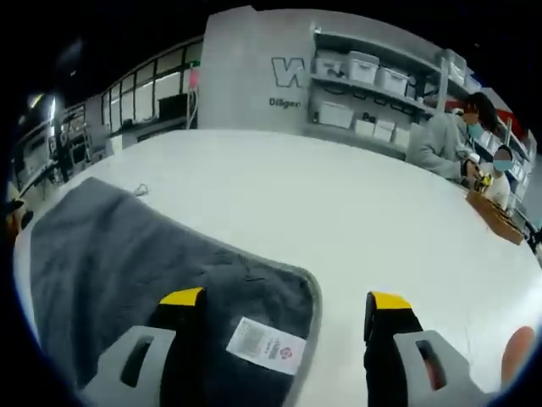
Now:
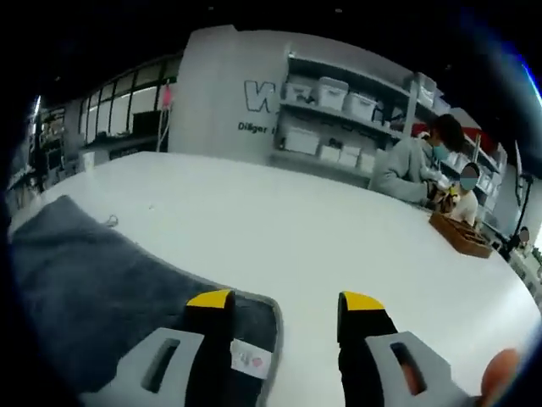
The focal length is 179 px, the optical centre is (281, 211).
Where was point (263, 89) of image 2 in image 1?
[292, 65]
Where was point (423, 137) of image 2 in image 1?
[456, 113]
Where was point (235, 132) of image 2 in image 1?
[266, 108]
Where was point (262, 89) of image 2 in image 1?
[290, 65]
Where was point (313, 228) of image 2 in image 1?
[355, 195]
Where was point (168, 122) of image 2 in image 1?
[196, 103]
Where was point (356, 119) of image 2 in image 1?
[389, 94]
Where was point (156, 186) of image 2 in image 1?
[187, 158]
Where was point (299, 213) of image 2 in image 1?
[339, 180]
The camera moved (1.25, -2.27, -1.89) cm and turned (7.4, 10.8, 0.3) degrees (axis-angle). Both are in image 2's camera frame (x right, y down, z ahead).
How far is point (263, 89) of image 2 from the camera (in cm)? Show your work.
Same point in image 1: (292, 65)
Lens distortion: too large to triangulate
Depth by eye ≈ 204.5 cm
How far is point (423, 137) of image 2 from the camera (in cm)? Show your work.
Same point in image 1: (456, 113)
Lens distortion: too large to triangulate
Depth by eye ≈ 77.2 cm
